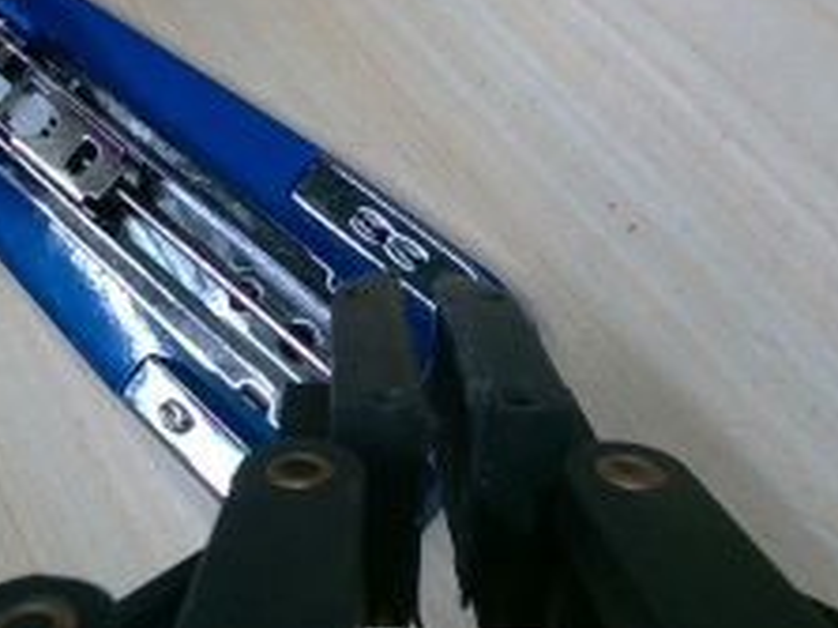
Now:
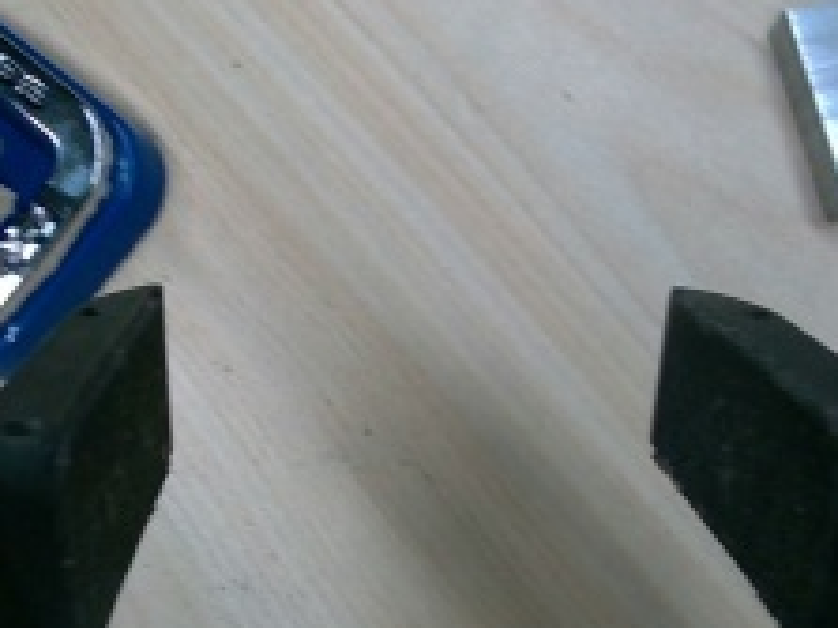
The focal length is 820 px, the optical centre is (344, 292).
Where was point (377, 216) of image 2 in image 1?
[827, 424]
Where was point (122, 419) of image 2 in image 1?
on the gripper
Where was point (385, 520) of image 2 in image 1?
out of view
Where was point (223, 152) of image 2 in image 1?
[618, 330]
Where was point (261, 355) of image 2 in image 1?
hidden
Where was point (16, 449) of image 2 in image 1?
on the gripper
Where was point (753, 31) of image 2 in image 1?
out of view
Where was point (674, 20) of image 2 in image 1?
out of view
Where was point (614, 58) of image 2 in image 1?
out of view
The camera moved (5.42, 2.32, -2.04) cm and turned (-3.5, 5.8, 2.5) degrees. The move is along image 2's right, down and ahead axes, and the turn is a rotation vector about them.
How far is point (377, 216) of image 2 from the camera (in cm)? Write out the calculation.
Same point in image 1: (827, 424)
Lens distortion: small
Without the rotation = (827, 424) rotated by (3.5, -5.8, -2.5) degrees = (722, 349)
Shift in x = 722 - 377 = 345 px
Pixels from centre = 722 - 344 = 378 px
Depth = (focal length · move right - pixels from centre · move ahead) / shift = (820 · 5.42 - 378 · (-2.04)) / 345 = (4444.4 - (-771.12)) / 345 = 5215.52 / 345 = 15.1 cm
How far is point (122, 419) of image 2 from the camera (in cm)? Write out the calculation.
Same point in image 1: it moves with the camera, so can't triangulate
Depth by eye ≈ 8.2 cm
